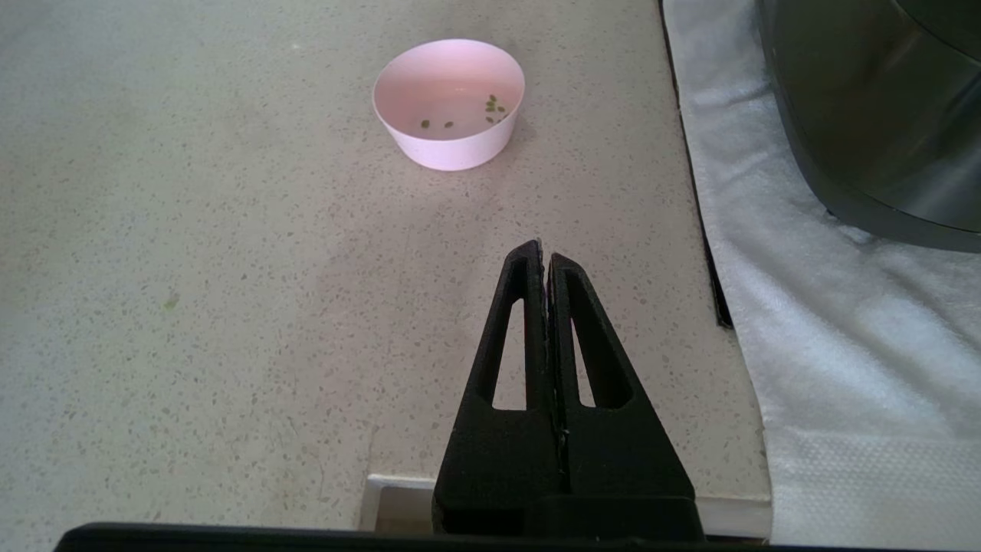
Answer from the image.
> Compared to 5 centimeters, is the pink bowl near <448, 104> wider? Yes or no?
yes
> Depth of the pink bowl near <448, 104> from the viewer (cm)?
The camera's distance to the pink bowl near <448, 104> comes out to 45.0 centimeters.
